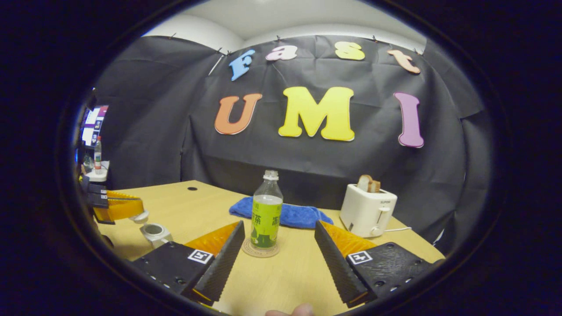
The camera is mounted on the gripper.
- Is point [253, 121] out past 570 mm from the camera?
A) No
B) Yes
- B) Yes
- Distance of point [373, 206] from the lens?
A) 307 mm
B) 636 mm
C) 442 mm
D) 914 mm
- A) 307 mm
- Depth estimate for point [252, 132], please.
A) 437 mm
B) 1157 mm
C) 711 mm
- C) 711 mm
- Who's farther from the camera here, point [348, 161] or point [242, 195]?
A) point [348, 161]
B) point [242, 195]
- B) point [242, 195]
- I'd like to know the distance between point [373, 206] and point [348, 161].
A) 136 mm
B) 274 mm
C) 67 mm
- B) 274 mm
